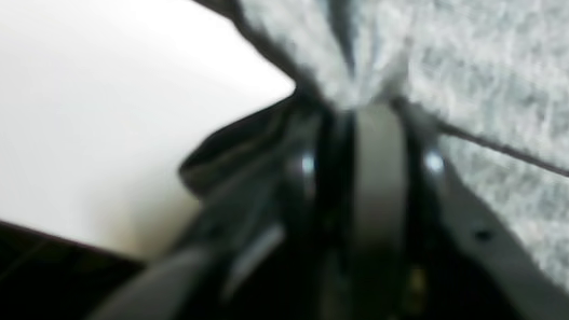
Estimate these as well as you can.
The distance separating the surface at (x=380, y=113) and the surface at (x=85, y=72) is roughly 10 cm.
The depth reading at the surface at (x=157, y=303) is 7 cm.
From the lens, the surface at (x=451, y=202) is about 9 cm away.
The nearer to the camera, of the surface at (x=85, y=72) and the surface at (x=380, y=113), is the surface at (x=380, y=113).
